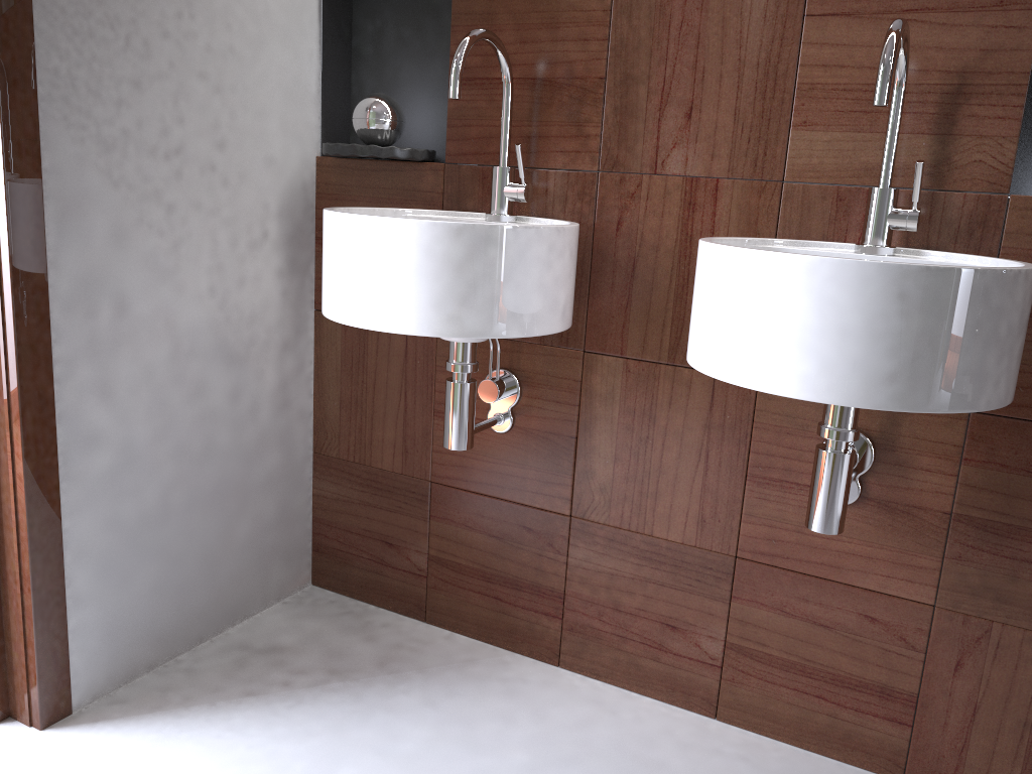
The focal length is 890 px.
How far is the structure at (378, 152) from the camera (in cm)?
175.9
